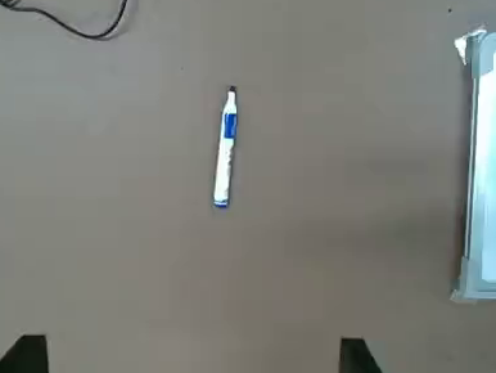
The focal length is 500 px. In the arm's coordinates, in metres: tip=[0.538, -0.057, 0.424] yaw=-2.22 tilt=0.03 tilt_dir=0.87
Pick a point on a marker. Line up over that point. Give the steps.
Marker: at (230, 111)
Going straight down, the gripper lands at: (232, 181)
Error right in the picture ≈ -0.002 m
Error up in the picture ≈ 0.080 m
Picture right, in the arm's axes = (cos(yaw), sin(yaw)) = (cos(-2.22), sin(-2.22)) = (-0.605, -0.797)
Picture up, in the arm's axes = (-sin(yaw), cos(yaw)) = (0.797, -0.605)
Move = error right * picture right + error up * picture up = -0.002 * (-0.605, -0.797) + 0.080 * (0.797, -0.605) = (0.065, -0.047) m
New position = tip + move = (0.538, -0.057) + (0.065, -0.047) = (0.603, -0.104) m
Distance to move = sqrt(0.065^2 + (-0.047)^2) = 0.080 m
Lined up before moving (within 0.02 m)? 0.080 >= 0.02, so no
